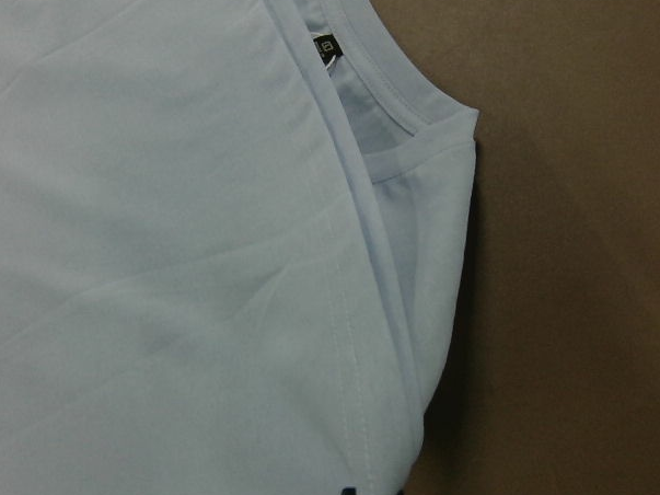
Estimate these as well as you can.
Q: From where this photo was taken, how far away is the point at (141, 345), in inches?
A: 11 inches
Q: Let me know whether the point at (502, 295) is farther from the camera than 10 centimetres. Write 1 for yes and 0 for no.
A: 1
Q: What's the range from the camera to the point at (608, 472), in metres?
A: 0.19 metres
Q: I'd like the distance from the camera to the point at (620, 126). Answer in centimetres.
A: 22 centimetres
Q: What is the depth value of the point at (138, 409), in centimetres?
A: 27 centimetres
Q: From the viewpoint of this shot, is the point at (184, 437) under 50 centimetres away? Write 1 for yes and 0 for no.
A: 1
